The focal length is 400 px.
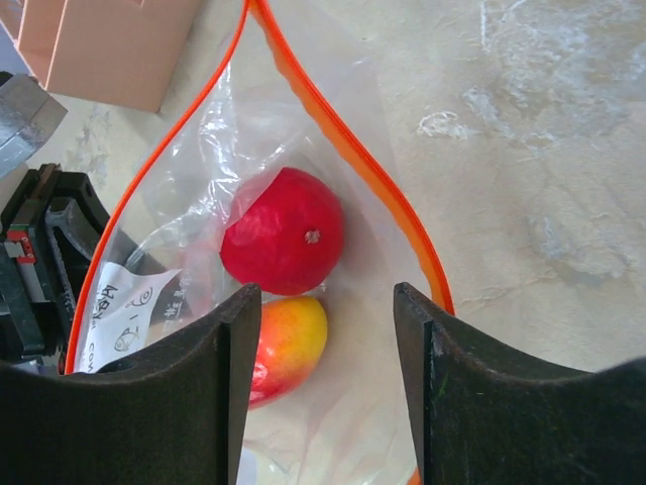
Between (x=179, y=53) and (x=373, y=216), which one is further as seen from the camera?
(x=179, y=53)

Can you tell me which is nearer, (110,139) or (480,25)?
(480,25)

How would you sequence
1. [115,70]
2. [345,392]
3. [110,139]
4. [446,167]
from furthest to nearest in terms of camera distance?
[110,139], [115,70], [345,392], [446,167]

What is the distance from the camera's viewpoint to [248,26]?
0.936 feet

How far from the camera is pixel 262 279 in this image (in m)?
0.22

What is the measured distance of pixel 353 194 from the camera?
24.4 cm

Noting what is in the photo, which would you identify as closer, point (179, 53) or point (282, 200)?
point (282, 200)

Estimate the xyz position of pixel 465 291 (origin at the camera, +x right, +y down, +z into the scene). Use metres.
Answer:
(0.072, 0.023, 0.210)

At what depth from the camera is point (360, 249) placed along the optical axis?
245 mm

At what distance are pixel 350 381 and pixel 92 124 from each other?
397 mm

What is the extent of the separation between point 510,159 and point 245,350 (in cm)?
15.3

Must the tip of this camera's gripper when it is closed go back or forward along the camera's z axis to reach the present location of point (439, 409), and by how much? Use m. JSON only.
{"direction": "back", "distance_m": 0.060}

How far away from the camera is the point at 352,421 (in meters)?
0.26

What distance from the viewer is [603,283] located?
174 mm

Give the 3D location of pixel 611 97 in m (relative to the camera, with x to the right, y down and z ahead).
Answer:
(0.120, -0.064, 0.167)

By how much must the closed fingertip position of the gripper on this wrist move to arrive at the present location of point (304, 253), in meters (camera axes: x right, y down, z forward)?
(-0.012, -0.013, 0.064)

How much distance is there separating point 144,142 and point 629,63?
0.37 m

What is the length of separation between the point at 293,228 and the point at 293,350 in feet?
0.25

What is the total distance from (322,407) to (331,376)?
0.086ft

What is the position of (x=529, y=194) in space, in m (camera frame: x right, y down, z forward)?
(0.096, -0.026, 0.188)

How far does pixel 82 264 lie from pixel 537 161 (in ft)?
0.81

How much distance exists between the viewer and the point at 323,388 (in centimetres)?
27.2

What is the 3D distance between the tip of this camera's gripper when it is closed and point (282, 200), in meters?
0.08

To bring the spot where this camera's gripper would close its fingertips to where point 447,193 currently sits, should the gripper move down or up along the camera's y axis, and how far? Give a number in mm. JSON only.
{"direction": "up", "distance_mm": 45}

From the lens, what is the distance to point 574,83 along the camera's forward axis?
0.17m

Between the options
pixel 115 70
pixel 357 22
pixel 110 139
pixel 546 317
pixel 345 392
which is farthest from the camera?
pixel 110 139

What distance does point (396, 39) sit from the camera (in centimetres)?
22.1
